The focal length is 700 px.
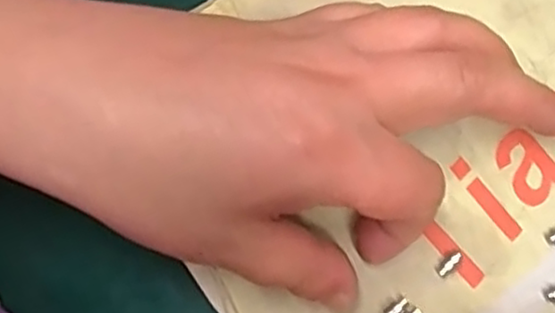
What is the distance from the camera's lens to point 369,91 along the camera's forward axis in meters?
0.191

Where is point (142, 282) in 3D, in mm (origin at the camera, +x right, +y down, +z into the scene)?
(-44, 42, 252)

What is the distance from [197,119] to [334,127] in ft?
0.112

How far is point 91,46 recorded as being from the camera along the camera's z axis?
7.40 inches

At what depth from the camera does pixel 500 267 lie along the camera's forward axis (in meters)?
0.230

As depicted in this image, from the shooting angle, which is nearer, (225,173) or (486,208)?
(225,173)

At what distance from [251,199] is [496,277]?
0.312 ft

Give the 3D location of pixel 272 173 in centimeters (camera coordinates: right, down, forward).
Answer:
(-0.1, 0.4, 18.2)

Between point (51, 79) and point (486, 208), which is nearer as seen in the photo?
point (51, 79)

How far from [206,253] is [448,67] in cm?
8.5

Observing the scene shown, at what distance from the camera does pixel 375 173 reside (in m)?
0.189

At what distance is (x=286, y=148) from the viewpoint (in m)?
0.181

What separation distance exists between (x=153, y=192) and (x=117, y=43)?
40 millimetres

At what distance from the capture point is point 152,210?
0.629 ft

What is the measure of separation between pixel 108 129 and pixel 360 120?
0.063m

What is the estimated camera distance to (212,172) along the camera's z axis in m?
0.185

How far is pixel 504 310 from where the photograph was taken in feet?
0.747

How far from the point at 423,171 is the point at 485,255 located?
54 millimetres

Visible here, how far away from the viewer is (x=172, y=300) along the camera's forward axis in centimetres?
25.0

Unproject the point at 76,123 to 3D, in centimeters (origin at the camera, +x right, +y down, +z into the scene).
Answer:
(-4.8, -0.8, 18.3)
